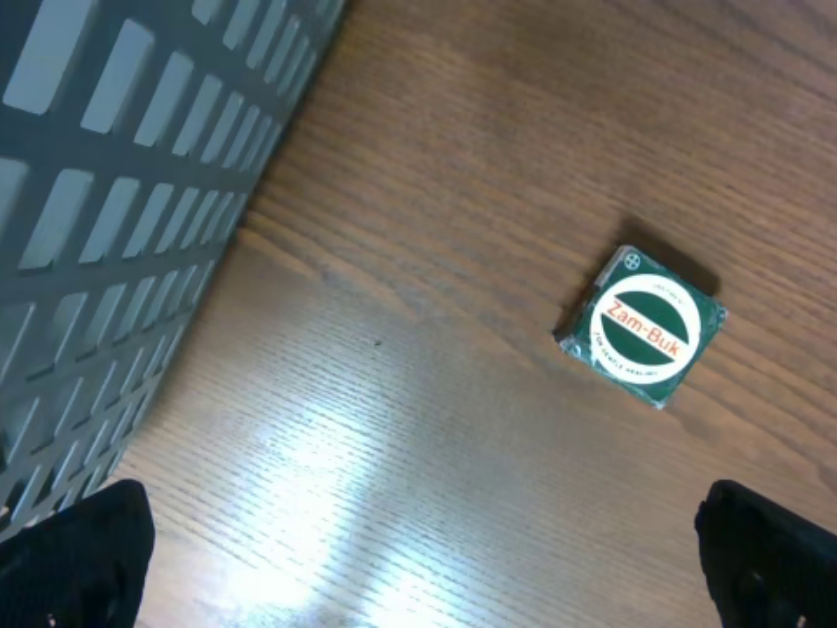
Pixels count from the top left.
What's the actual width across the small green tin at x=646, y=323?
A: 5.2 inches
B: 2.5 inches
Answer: B
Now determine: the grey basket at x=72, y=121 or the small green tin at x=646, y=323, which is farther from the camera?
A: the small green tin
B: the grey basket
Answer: A
